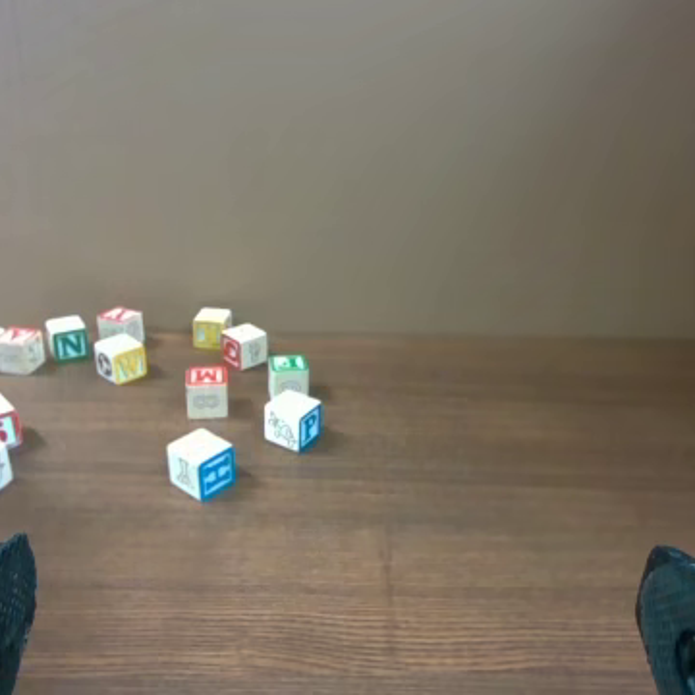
Decreasing the gripper's distance from the white embossed wooden cube at column 203, row 377 requires a lateral move to the left.
To align with the gripper, the block at column 199, row 452 must be shifted in the image frame to the right.
